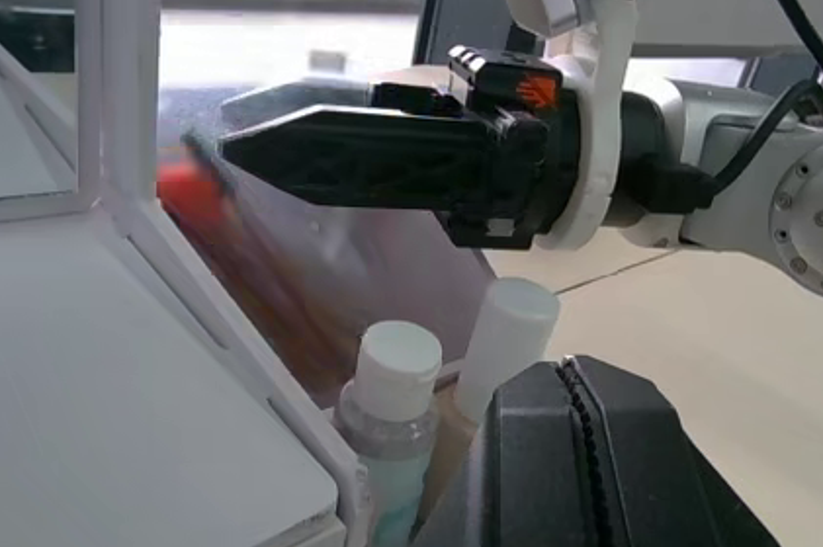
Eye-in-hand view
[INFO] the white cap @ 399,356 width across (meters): 0.021
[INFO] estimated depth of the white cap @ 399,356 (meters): 0.207
